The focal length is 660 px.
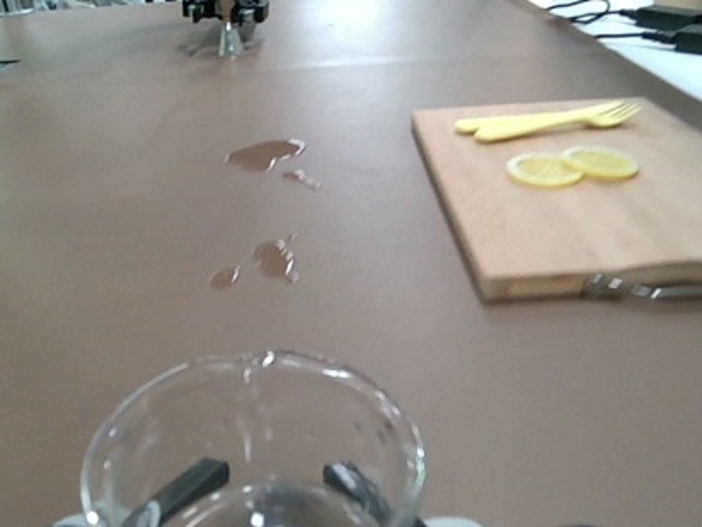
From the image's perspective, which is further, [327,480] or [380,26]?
[380,26]

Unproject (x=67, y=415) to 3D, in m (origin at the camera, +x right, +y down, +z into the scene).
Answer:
(-0.142, 0.076, 0.327)

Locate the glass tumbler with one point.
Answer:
[254,498]

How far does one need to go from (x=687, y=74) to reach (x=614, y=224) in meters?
0.496

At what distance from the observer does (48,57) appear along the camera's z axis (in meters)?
1.089

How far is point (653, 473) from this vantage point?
28.3 cm

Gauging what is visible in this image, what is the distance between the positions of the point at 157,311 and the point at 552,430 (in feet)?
0.781

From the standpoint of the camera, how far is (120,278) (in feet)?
1.450

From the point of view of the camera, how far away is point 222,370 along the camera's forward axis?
178mm

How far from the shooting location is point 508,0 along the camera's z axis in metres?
1.306

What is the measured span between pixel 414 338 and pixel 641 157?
0.288 m

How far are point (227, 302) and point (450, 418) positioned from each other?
0.537 feet

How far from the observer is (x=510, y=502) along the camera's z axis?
0.273 m

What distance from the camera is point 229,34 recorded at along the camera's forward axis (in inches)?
39.98

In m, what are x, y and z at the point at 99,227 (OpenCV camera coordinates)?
(-0.197, -0.028, 0.509)

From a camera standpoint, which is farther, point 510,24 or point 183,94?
point 510,24

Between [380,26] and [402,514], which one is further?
[380,26]

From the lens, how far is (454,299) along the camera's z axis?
40.2 cm
